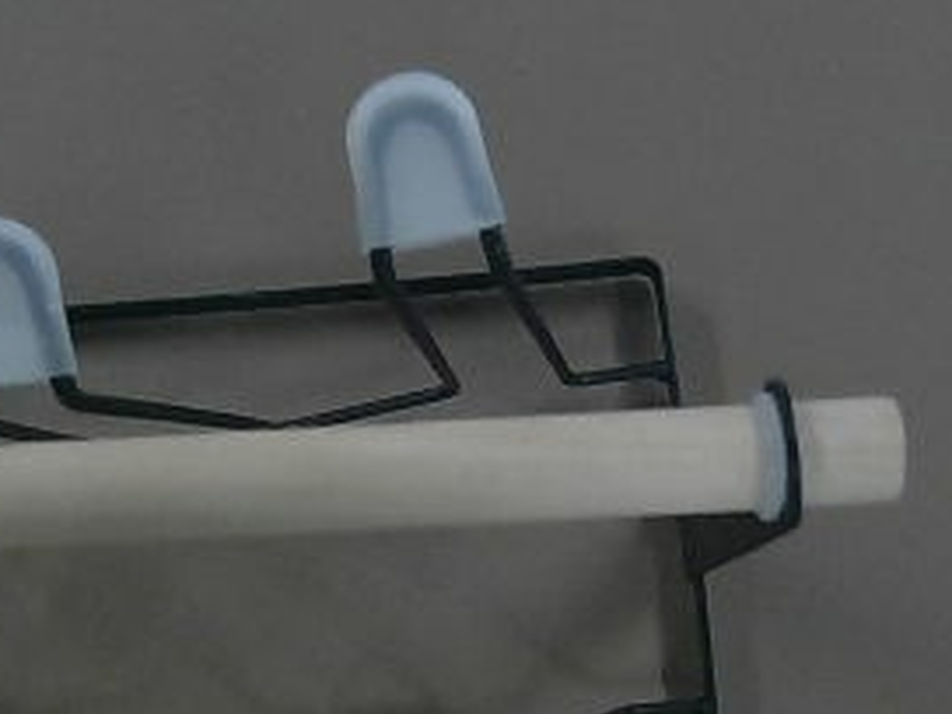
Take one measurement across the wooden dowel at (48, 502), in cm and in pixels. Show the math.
True size ≈ 1.3 cm
Edge pixels: (46, 445), (51, 543)
Apparent size = √((51 - 46)² + (543 - 445)²) = 98 px
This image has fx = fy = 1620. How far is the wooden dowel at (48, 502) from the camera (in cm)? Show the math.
Depth = focal length · true size / apparent size = 1620 · 1.3 / 98 = 21.5 cm
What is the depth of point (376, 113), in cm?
23.3
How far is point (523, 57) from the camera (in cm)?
39.5
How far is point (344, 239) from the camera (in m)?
0.394
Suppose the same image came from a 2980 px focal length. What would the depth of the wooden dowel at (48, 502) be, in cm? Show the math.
Depth = focal length · true size / apparent size = 2980 · 1.3 / 98 = 39.5 cm
